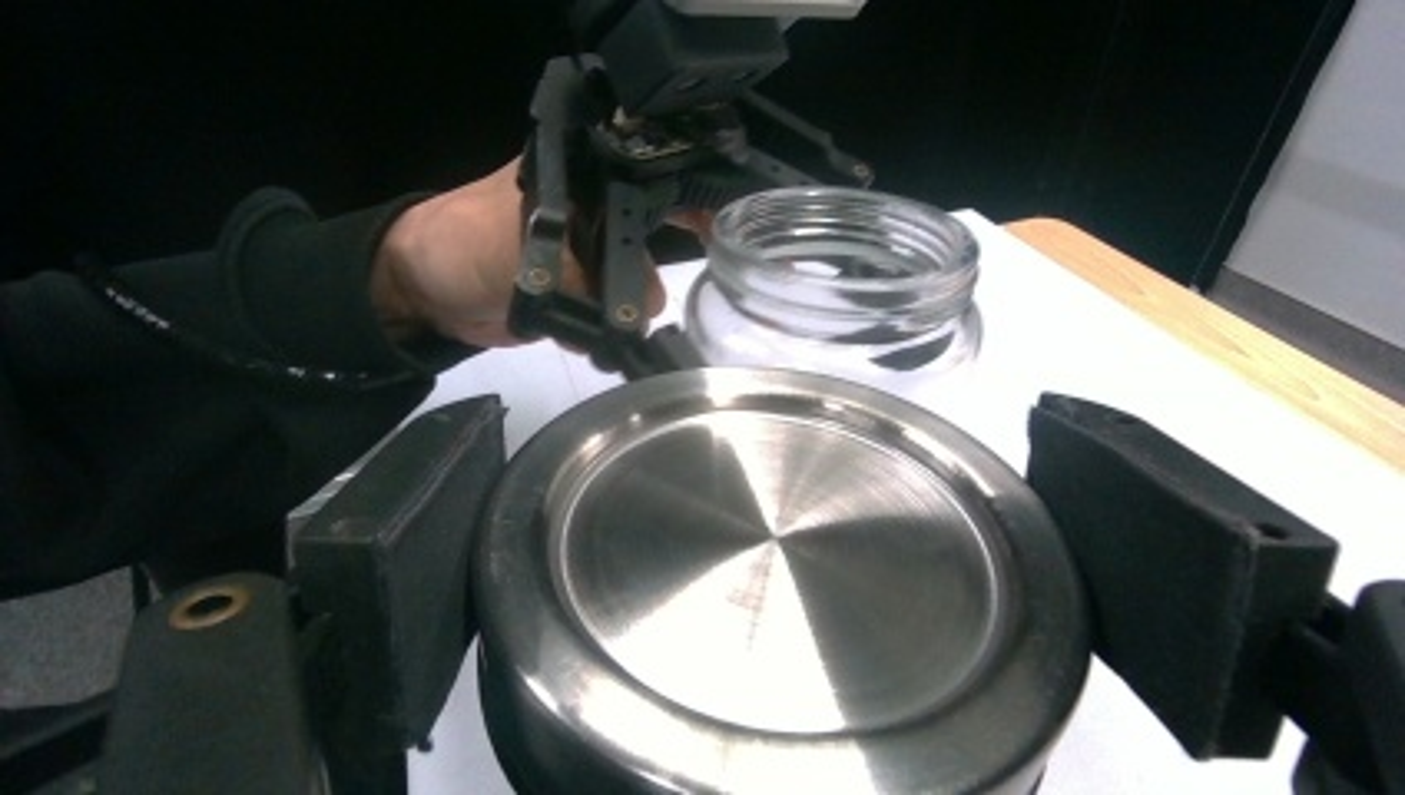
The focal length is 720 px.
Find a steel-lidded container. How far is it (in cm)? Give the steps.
Pixel: (777, 597)
Edge pixels: (475, 579), (1075, 579)
Apparent span = 1075 - 475 = 600 px
Physical span ≈ 6.5 cm
Depth = focal length × physical span / apparent span = 720 × 6.5 / 600 = 7.8 cm
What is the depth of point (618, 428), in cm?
9.1
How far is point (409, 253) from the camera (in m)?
0.261
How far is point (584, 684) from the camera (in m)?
0.066
